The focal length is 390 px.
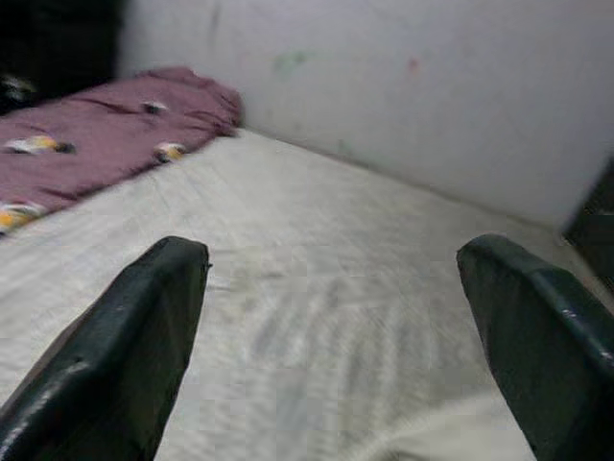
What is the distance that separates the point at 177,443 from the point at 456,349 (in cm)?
45.2

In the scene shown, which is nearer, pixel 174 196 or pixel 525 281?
pixel 525 281

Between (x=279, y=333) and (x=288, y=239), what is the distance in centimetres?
27.4

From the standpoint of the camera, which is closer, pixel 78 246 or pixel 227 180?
pixel 78 246

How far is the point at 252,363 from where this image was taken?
0.523 meters

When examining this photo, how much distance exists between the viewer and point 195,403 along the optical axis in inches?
17.84

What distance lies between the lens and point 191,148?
111.1cm

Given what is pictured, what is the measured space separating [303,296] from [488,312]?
1.946 ft

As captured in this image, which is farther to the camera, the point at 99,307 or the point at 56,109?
the point at 56,109

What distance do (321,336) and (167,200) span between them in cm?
46.8

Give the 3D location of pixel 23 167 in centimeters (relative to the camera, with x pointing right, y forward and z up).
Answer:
(-57.6, 79.2, 12.1)

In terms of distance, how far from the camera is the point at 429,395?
1.801 feet

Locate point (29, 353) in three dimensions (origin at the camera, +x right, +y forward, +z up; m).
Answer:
(-0.325, 0.457, -0.149)

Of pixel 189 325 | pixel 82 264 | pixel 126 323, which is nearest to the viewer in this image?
pixel 126 323

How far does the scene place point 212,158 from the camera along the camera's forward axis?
1.104 meters

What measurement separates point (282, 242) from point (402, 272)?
0.258 meters

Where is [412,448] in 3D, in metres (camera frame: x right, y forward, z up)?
(0.105, 0.386, -0.219)

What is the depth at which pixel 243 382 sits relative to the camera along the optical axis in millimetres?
493

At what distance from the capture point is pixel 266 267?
719 mm

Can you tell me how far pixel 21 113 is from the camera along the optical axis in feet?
3.303

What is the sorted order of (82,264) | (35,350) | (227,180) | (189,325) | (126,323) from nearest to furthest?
(126,323) → (189,325) → (35,350) → (82,264) → (227,180)

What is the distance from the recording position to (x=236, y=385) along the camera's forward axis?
1.600ft

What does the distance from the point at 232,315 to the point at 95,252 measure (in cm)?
25.9
